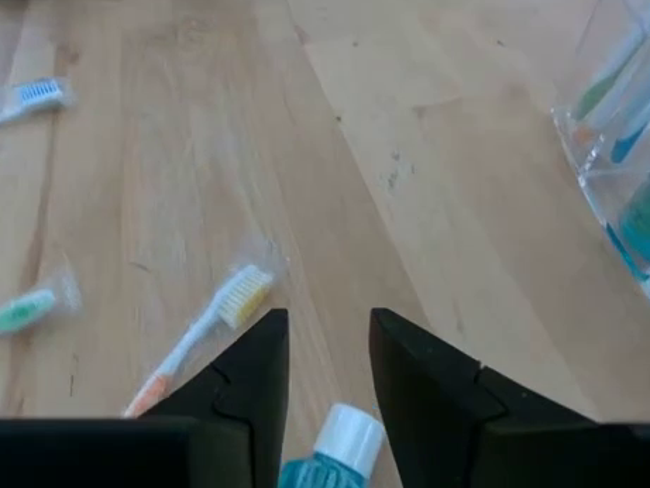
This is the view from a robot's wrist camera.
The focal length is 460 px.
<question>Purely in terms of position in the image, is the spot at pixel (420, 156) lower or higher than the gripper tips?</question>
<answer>higher</answer>
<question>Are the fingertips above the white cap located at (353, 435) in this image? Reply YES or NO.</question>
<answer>YES</answer>
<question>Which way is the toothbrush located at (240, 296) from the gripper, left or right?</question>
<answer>left</answer>
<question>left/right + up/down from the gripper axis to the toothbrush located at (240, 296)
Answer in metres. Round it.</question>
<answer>0.03 metres to the left, 0.04 metres down</answer>
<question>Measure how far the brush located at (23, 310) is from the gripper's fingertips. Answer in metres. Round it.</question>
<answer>approx. 0.18 metres</answer>
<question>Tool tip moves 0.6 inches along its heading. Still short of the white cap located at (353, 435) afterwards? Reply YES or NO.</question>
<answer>YES</answer>
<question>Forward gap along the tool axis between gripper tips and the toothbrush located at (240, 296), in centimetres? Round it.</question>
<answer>approx. 10 centimetres</answer>
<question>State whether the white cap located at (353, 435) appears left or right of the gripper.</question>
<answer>right</answer>
